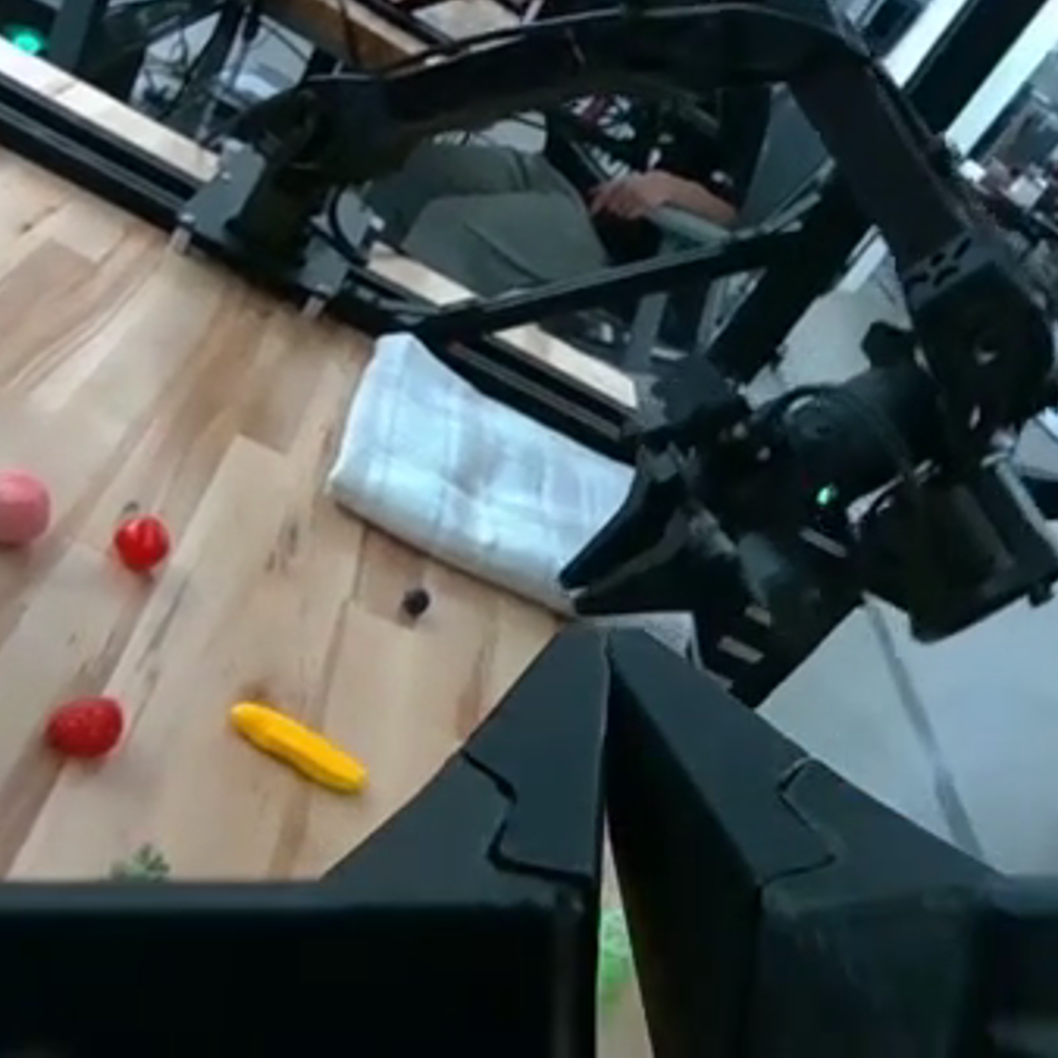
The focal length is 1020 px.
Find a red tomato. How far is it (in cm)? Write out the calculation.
Position in the image: (86, 724)
Edges: (45, 727), (123, 727)
Size in the image = 123 - 45 = 78 px
Actual size ≈ 2.9 cm
Depth = focal length * actual size / size in the image = 1020 * 2.9 / 78 = 37.9 cm
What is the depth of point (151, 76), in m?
2.038
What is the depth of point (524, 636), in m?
0.613
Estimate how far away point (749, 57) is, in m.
0.566
